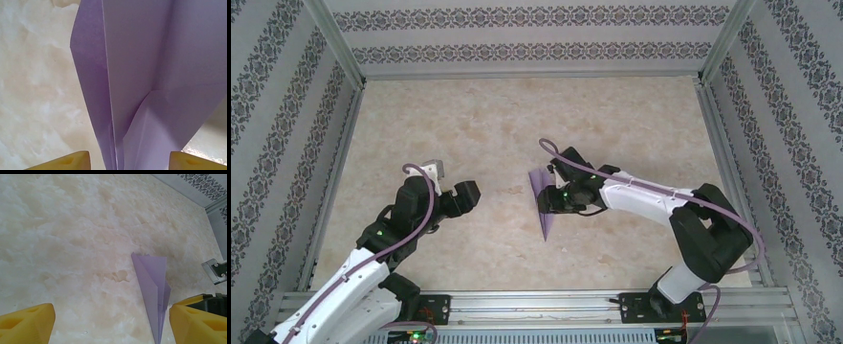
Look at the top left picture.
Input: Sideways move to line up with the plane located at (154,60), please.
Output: Right by 1.4 cm.
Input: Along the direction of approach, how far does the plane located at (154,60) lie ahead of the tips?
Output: 4.1 cm.
